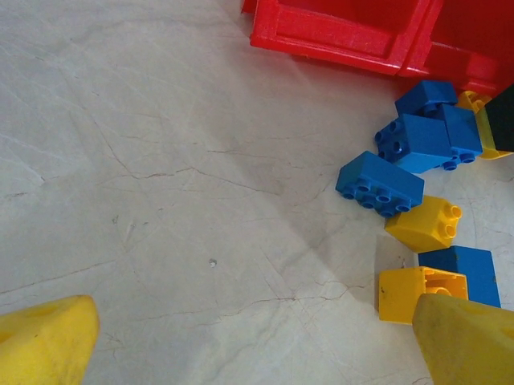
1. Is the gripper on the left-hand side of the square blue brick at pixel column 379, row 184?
yes
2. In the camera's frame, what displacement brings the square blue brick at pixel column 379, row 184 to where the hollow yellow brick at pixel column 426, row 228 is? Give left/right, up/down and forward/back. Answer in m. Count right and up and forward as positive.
[0.034, -0.029, 0.006]
